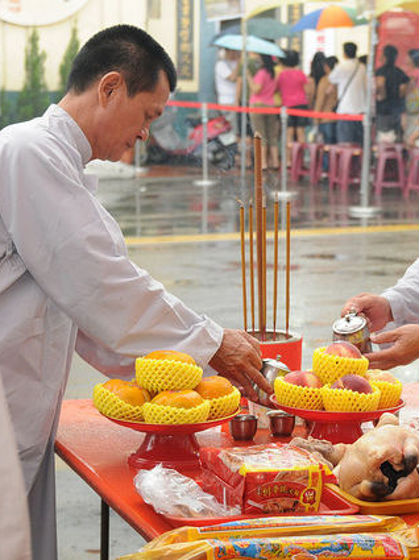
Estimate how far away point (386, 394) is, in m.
2.143
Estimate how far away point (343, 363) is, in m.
2.156
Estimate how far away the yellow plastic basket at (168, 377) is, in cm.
199.8
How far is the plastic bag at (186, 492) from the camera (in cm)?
168.5
